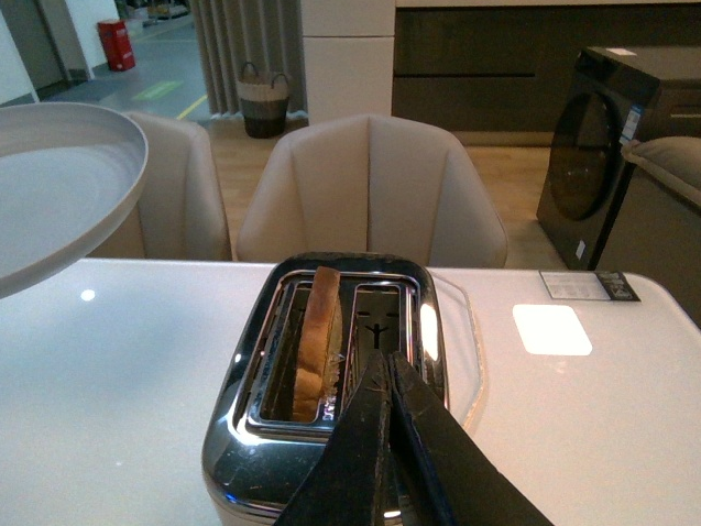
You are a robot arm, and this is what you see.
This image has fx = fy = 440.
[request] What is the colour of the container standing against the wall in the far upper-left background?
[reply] Red
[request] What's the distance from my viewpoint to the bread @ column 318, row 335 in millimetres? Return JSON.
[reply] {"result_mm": 296}
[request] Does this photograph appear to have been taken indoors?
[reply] Yes, it does
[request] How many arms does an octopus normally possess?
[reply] Eight arms
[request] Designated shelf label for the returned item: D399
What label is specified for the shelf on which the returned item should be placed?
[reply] D399
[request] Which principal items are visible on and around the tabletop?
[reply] A toaster holding a slice of bread, a round pale dish, padded chairs and a dark front-loading machine are visible.
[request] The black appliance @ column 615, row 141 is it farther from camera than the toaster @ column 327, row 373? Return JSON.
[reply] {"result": true}
